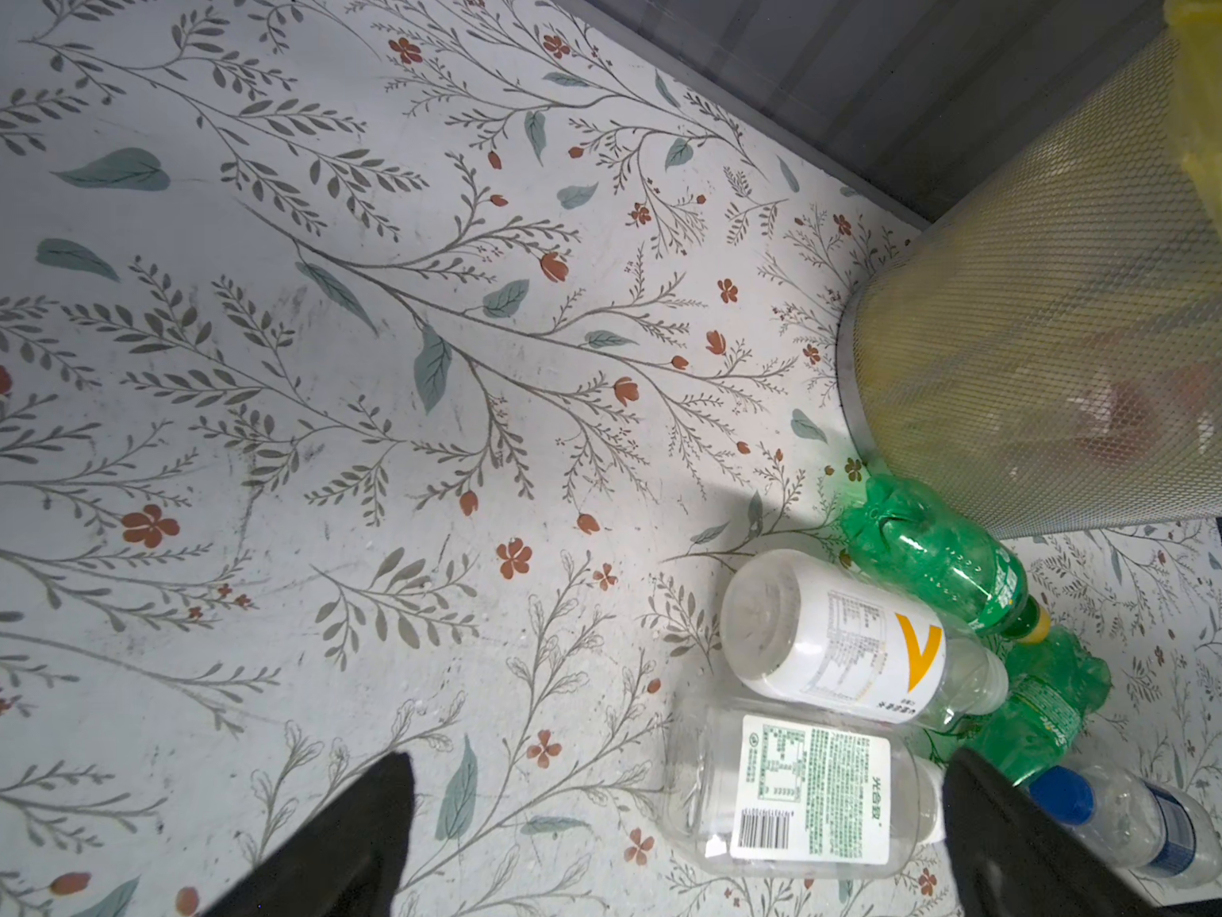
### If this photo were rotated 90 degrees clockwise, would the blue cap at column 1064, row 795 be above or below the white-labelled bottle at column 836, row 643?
below

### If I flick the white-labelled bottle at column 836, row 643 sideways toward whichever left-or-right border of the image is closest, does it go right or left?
right

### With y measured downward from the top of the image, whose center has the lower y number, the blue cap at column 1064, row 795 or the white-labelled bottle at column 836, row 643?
the white-labelled bottle

